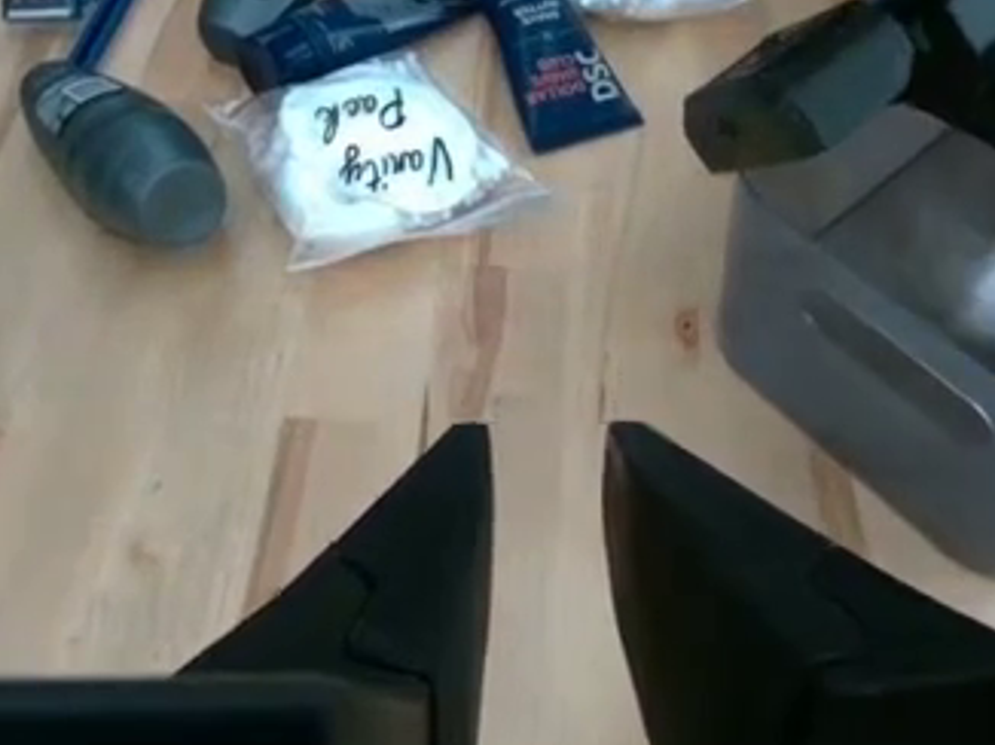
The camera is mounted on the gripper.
**Question:** Which side of the white packet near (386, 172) is the dark grey roll-on deodorant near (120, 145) on in the image, left or right?
**Answer:** left

**Question:** Is it true that advancing the gripper 52 cm would make its fingertips undershoot the dark grey roll-on deodorant?
**Answer:** no

